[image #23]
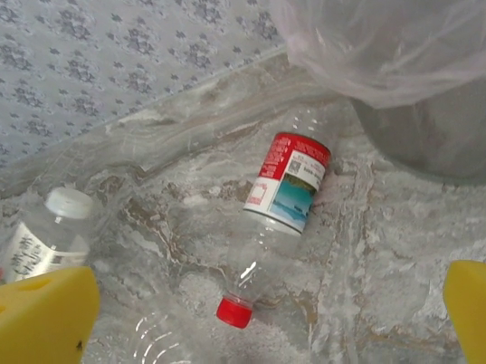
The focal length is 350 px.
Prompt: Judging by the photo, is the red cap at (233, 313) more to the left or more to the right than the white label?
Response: right

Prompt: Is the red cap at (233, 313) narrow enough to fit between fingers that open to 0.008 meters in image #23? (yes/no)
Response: no

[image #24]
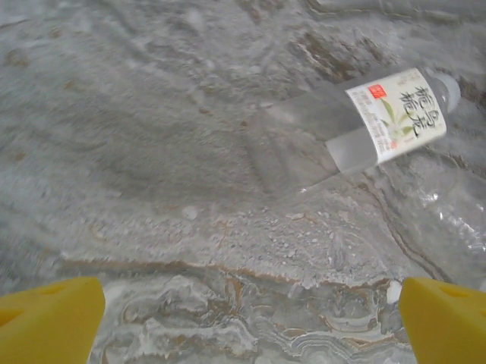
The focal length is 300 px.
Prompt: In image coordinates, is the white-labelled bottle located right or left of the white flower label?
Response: left

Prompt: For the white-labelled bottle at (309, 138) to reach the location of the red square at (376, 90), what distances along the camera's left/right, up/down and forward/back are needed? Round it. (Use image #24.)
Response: right 0.04 meters, up 0.03 meters, back 0.03 meters

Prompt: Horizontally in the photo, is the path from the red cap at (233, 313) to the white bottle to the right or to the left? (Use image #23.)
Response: left

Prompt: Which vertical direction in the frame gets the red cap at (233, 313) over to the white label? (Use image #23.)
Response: up

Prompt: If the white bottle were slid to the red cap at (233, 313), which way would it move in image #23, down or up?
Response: down

